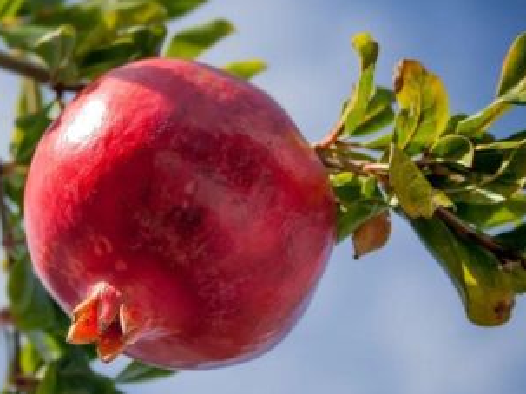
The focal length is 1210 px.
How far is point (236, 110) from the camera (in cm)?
33.6
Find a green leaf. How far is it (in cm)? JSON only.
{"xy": [483, 273], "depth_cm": 36.6}
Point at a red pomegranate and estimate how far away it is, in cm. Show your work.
Pixel: (177, 216)
Edges: (77, 98), (282, 337)
Size in pixels = √((282 − 77)² + (337 − 98)²) = 315 px
True size ≈ 8.6 cm
Distance from the camera = focal length × true size ÷ size in pixels = 1210 × 8.6 ÷ 315 = 33.0 cm
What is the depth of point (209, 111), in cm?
33.3
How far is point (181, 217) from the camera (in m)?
0.321
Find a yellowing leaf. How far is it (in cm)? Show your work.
Pixel: (419, 106)
Edges: (417, 61), (420, 150)
Size in pixels = √((420 − 417)² + (150 − 61)²) = 89 px
True size ≈ 2.7 cm
Distance from the camera = focal length × true size ÷ size in pixels = 1210 × 2.7 ÷ 89 = 36.7 cm
